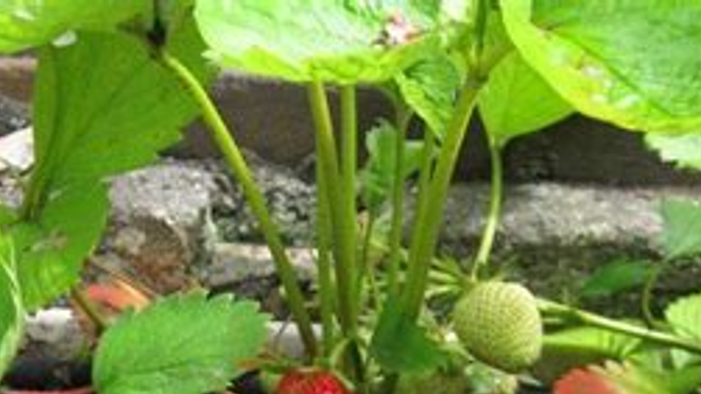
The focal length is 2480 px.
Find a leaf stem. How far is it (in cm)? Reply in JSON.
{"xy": [249, 197], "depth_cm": 81.4}
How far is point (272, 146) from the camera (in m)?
1.063
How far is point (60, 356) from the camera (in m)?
0.923
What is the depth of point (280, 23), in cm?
62.7
